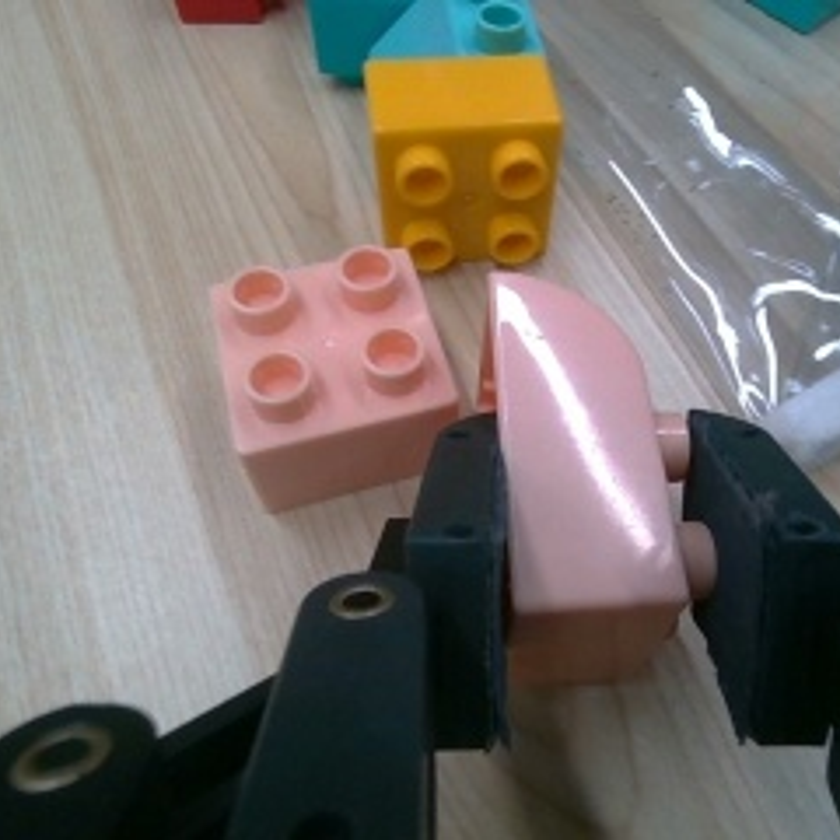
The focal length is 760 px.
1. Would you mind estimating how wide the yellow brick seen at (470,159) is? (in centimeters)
3.0 cm
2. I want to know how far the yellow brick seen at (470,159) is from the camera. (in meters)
0.128 m
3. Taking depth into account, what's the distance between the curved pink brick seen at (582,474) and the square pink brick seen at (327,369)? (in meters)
0.046 m
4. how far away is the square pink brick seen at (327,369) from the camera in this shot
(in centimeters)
11.2 cm
